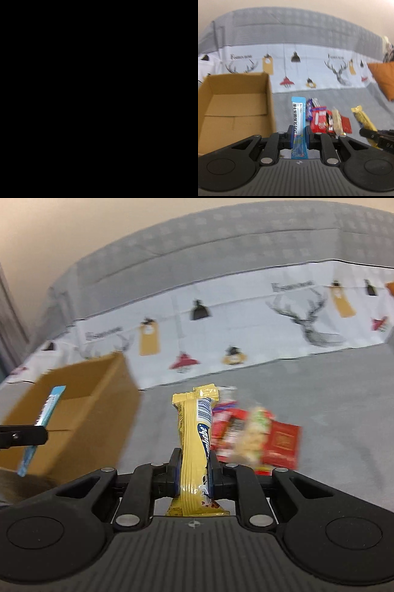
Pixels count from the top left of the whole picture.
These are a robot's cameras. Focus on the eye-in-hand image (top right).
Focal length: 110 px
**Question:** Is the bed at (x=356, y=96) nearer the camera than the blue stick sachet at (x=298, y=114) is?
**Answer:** no

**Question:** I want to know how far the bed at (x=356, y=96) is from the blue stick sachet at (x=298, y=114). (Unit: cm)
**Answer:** 57.9 centimeters

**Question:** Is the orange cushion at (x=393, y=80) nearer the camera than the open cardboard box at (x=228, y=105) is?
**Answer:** no

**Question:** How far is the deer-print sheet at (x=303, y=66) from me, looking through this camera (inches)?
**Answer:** 25.9 inches

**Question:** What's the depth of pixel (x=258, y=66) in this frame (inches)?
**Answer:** 23.3 inches

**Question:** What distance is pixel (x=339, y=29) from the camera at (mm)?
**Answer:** 676 millimeters

